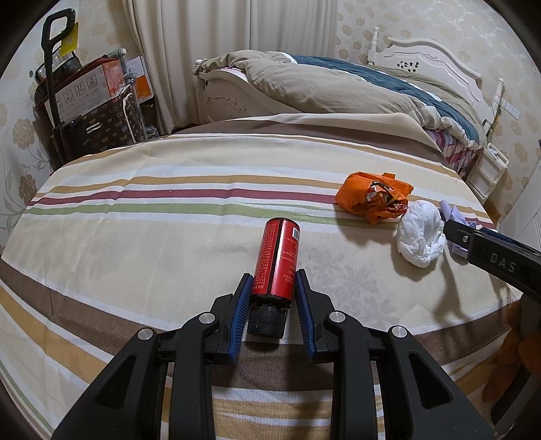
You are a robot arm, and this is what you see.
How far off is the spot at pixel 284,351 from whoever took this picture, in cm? Roughly 10.0 cm
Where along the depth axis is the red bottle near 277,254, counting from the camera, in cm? Roughly 11.4 cm
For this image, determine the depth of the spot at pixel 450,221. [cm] Roughly 13.6 cm
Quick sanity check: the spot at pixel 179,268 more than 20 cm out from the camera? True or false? False
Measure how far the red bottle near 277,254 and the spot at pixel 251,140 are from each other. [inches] Roughly 7.0 in
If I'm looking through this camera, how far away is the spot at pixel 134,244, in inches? Roughly 5.5 in
